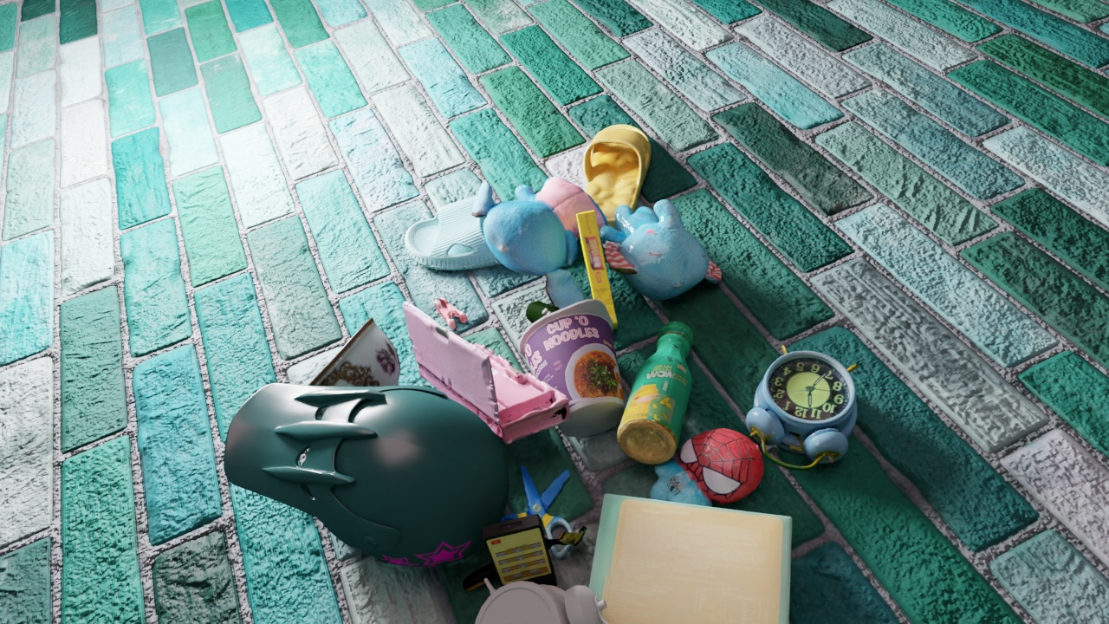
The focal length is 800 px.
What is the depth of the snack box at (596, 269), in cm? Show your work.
Opposite edges: (587, 211), (613, 329)
True size across the view ≈ 15.9 cm
Size in the image = sqrt((613 - 587)^2 + (329 - 211)^2) = 121 px
Distance = focal length * true size / size in the image = 800 * 15.9 / 121 = 105.1 cm
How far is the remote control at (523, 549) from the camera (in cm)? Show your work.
Opposite edges: (529, 515), (545, 583)
True size across the view ≈ 7.0 cm
Size in the image = sqrt((545 - 529)^2 + (583 - 515)^2) = 70 px
Distance = focal length * true size / size in the image = 800 * 7.0 / 70 = 80.0 cm
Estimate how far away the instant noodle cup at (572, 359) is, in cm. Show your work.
Opposite edges: (556, 310), (605, 432)
True size across the view ≈ 15.8 cm
Size in the image = sqrt((605 - 556)^2 + (432 - 310)^2) = 131 px
Distance = focal length * true size / size in the image = 800 * 15.8 / 131 = 96.5 cm
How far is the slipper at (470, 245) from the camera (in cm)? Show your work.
Opposite edges: (404, 240), (571, 235)
True size across the view ≈ 25.2 cm
Size in the image = sqrt((571 - 404)^2 + (240 - 235)^2) = 167 px
Distance = focal length * true size / size in the image = 800 * 25.2 / 167 = 120.7 cm
